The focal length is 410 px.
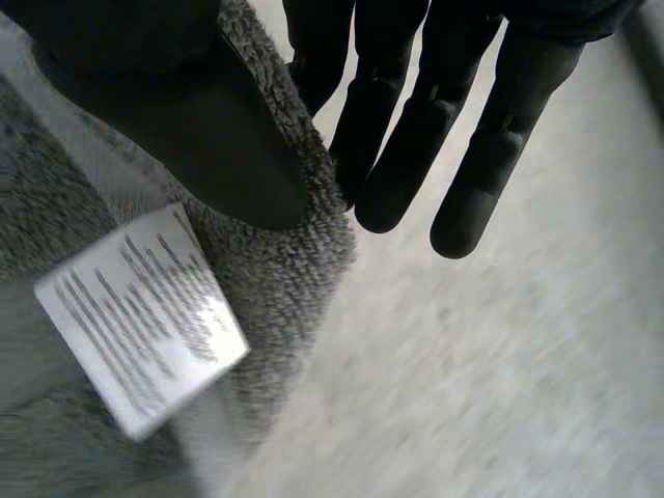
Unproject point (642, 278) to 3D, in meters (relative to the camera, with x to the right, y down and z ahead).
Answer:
(0.710, 0.074, 0.914)

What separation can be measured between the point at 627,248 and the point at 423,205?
56.1 cm

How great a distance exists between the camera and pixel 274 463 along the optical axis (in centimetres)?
50.6

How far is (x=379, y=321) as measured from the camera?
611 millimetres

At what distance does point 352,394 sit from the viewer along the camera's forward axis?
568 mm

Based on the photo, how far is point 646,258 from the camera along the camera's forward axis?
937mm

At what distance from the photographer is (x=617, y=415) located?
0.78m

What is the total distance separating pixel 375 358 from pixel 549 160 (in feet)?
1.94

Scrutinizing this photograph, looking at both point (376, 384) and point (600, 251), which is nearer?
point (376, 384)

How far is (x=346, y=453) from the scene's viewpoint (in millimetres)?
546

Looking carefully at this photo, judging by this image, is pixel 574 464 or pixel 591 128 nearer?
pixel 574 464

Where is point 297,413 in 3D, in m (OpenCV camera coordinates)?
(-0.041, 0.218, 0.531)

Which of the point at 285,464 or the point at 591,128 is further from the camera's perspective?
the point at 591,128

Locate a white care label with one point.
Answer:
(140,327)

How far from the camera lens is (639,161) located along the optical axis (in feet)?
3.29

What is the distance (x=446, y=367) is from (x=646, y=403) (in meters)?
0.52

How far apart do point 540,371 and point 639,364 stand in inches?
11.68

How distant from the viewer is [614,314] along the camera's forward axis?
848 mm
